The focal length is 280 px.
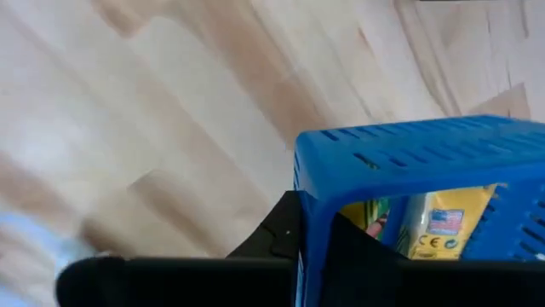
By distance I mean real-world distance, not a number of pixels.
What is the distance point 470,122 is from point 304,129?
0.11 metres

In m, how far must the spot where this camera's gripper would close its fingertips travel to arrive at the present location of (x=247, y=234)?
0.16

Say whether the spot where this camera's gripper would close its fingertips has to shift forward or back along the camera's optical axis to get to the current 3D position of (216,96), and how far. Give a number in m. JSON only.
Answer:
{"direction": "forward", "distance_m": 0.087}

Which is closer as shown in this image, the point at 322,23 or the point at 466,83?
the point at 322,23

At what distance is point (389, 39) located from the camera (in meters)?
0.18

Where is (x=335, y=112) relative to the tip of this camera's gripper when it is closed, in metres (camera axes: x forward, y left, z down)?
(0.097, -0.036, -0.049)

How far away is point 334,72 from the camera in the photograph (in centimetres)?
19.2

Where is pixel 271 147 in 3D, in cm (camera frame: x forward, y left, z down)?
(21.7, 0.1, -0.5)

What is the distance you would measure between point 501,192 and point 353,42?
12.0 cm

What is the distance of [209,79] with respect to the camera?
190 millimetres

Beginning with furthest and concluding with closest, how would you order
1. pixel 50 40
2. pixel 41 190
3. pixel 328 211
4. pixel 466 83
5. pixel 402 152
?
pixel 41 190
pixel 466 83
pixel 50 40
pixel 402 152
pixel 328 211

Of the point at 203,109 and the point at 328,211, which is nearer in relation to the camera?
the point at 328,211

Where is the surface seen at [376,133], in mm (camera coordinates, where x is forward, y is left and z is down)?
(106, -40, -8)

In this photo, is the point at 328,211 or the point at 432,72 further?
the point at 432,72

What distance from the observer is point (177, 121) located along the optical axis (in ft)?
0.67

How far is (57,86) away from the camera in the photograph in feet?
0.61

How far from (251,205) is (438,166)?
0.598ft

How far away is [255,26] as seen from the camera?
176 mm

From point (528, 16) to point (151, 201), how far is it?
30.7 centimetres

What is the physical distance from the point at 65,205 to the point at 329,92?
0.24 m

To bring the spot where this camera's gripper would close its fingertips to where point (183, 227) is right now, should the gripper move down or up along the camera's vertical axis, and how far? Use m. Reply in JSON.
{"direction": "down", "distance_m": 0.047}

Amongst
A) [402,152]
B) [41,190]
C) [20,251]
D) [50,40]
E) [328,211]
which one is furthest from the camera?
[20,251]

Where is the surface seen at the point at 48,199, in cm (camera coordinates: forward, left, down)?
(22.9, 18.8, 3.8)

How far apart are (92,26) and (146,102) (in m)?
0.05

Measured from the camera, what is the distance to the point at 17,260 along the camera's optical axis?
0.26m

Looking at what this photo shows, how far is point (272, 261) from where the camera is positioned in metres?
0.04

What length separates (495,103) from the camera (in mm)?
209
